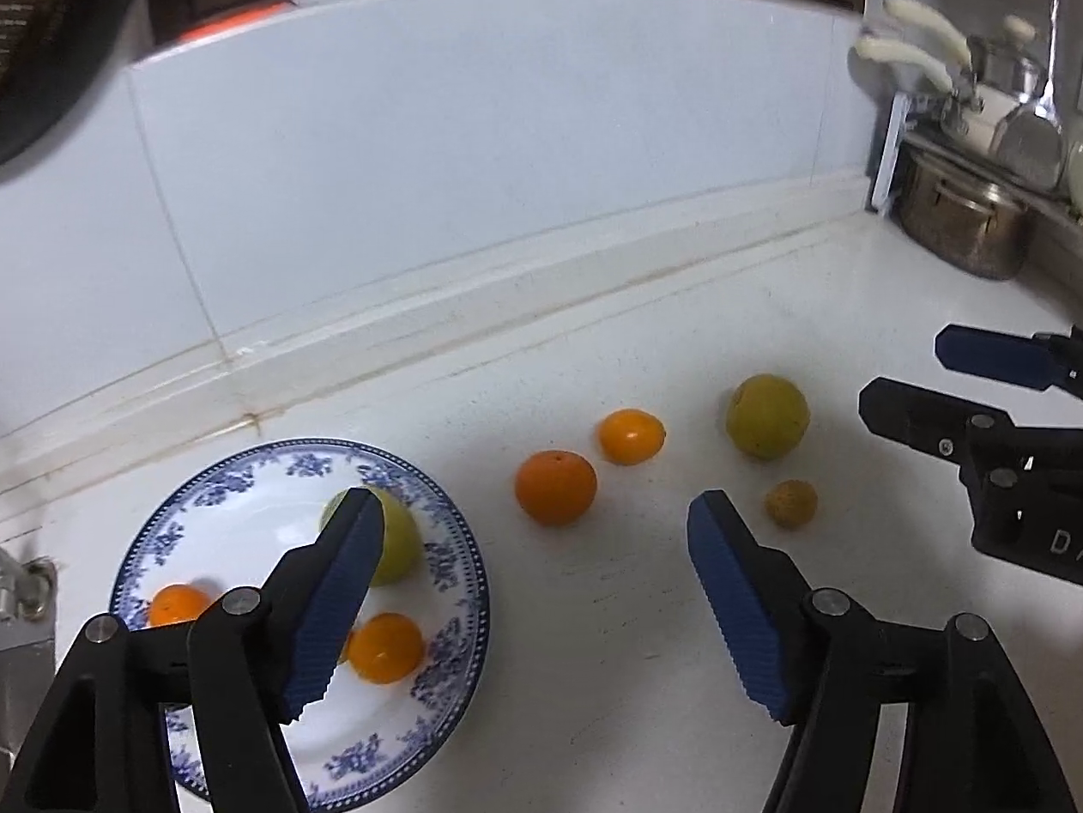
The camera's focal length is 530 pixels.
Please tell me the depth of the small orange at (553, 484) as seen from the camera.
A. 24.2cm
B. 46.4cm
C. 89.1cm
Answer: A
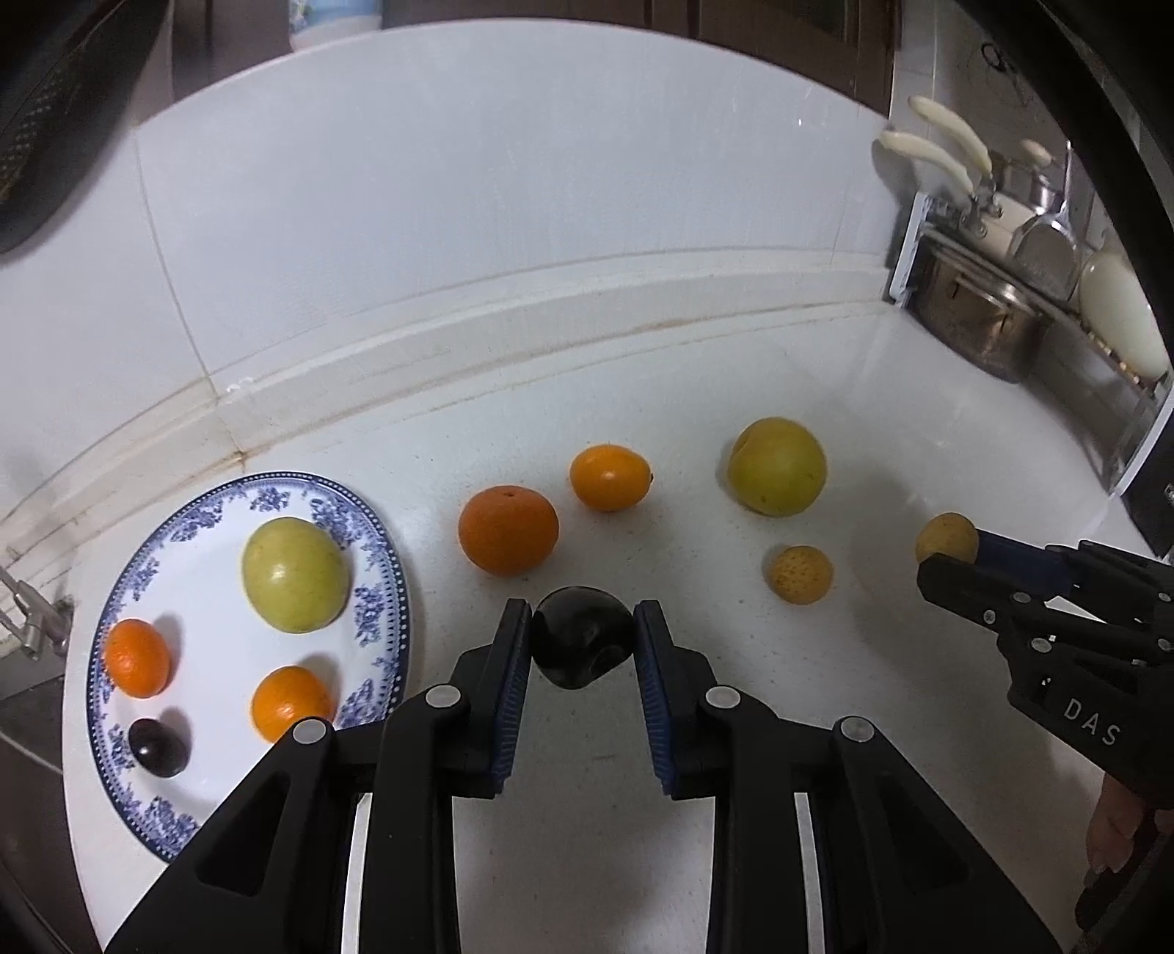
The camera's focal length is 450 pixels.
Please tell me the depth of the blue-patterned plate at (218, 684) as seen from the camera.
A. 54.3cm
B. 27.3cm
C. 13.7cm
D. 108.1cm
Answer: C
